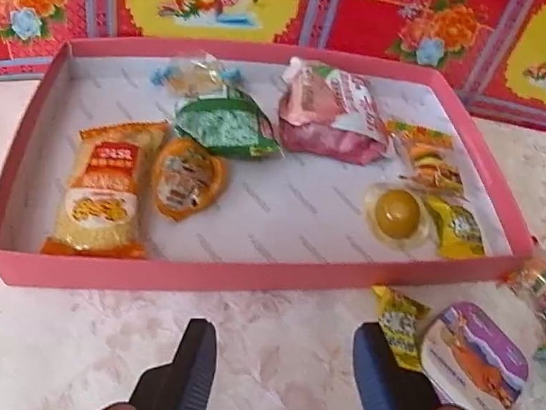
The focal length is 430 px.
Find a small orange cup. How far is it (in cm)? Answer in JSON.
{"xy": [186, 180], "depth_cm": 21.6}
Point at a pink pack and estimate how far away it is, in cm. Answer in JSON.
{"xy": [331, 123], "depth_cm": 24.5}
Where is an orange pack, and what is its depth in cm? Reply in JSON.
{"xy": [105, 194], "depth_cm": 19.4}
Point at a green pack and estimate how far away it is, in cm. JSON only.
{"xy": [225, 125], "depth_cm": 23.3}
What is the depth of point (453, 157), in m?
0.267
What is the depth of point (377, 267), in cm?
19.6
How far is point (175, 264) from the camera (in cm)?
17.3
